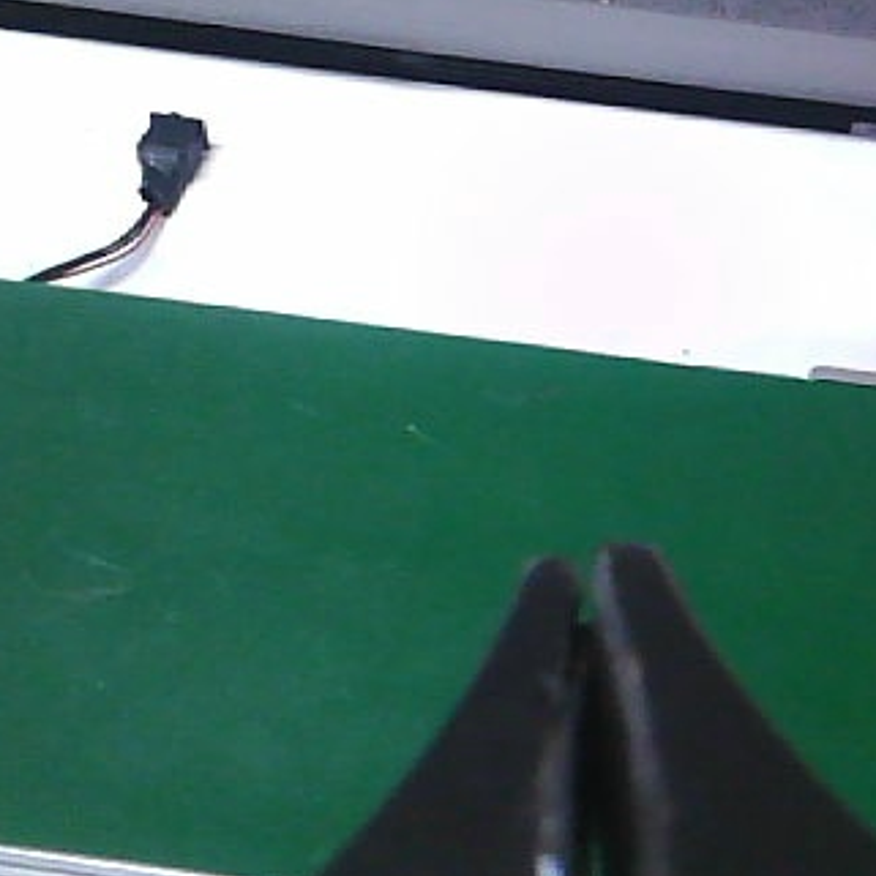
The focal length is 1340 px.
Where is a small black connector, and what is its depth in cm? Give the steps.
Pixel: (170, 148)
Endpoints: (147, 204), (187, 117)
Span in pixels = √((187 - 147)² + (204 - 117)²) = 96 px
Physical span ≈ 3.7 cm
Depth = focal length × physical span / span in pixels = 1340 × 3.7 / 96 = 51.6 cm
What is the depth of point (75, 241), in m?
0.48
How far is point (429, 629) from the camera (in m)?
0.32
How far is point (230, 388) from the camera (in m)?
0.36
